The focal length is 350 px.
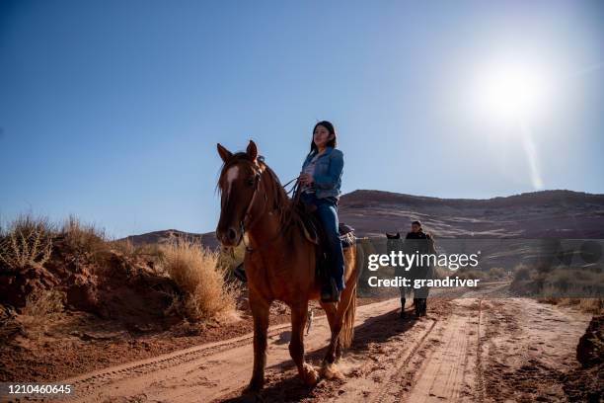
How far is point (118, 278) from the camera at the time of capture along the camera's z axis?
7582mm

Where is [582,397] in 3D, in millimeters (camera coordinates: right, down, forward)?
(2843, 1984, 3566)

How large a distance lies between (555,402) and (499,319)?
20.7 feet

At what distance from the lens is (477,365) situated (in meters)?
5.02

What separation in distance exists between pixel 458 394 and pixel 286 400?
191 centimetres

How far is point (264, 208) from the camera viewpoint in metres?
3.61

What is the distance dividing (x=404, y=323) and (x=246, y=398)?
6.03m

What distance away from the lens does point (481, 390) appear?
13.2 feet

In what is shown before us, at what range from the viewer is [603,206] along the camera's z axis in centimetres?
6450

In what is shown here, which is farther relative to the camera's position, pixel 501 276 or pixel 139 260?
pixel 501 276

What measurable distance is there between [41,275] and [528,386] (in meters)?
7.43

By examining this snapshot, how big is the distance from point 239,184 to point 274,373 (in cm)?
267

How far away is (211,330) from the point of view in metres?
7.18

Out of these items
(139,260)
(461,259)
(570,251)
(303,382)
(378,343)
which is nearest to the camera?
(303,382)

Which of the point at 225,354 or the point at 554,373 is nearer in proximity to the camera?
the point at 554,373

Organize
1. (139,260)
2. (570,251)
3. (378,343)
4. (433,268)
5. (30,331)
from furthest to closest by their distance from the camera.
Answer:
(570,251) → (433,268) → (139,260) → (378,343) → (30,331)

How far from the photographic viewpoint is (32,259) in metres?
6.06

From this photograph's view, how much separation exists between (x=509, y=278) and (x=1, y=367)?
28746 mm

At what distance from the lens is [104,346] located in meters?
5.58

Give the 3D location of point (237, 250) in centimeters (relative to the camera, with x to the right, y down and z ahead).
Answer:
(-211, 160, 1152)

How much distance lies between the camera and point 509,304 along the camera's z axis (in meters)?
12.4

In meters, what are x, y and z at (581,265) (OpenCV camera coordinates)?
(18.44, 4.20, 23.22)
